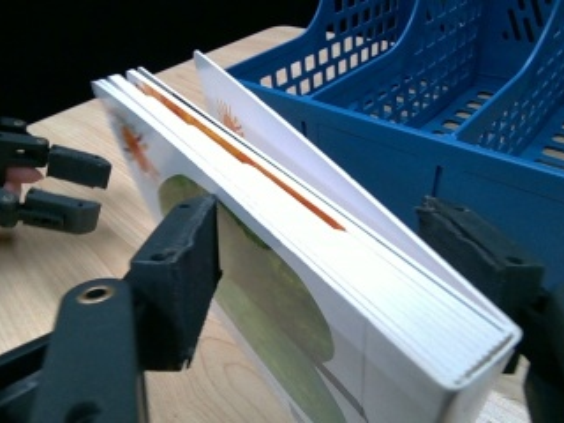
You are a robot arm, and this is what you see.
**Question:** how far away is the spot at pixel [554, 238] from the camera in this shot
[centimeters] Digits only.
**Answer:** 15.4

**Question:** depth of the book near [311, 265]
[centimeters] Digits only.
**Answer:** 8.0

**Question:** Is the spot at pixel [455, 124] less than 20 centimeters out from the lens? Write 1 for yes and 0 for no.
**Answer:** 0

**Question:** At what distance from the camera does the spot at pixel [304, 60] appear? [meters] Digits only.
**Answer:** 0.321

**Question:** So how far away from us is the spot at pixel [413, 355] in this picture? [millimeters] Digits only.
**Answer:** 64

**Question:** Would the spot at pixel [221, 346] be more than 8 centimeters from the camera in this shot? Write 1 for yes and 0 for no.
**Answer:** 1

